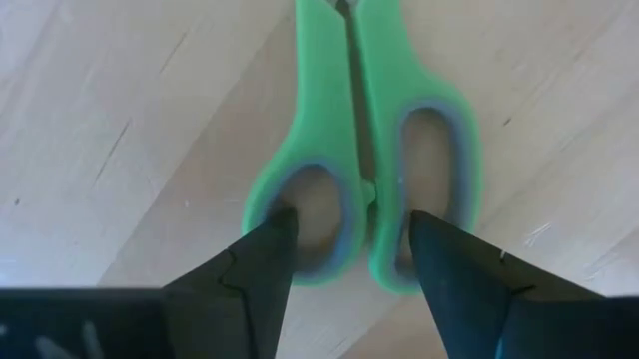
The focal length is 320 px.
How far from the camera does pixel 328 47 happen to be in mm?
88

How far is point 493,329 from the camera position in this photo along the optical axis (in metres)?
0.064

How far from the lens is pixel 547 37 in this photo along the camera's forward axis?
9.3 cm

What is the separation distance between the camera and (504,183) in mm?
109

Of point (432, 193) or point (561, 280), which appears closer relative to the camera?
point (561, 280)

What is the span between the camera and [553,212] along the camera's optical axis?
4.49 inches

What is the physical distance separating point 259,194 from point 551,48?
9.8cm

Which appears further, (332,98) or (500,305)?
(332,98)

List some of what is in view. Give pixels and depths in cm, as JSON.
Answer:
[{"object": "scissors", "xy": [383, 150], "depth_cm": 10.1}]

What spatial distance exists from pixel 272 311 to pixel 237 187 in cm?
4.0

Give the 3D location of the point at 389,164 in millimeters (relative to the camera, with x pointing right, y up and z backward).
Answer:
(23, 5, -103)

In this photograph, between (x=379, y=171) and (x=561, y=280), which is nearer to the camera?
(x=561, y=280)

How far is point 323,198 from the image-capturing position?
0.348ft

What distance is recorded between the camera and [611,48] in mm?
95

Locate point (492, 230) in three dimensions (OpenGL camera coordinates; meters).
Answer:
(0.062, -0.018, -0.115)

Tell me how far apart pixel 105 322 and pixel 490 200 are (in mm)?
112

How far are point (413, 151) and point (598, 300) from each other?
0.068 metres

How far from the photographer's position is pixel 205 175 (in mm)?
103
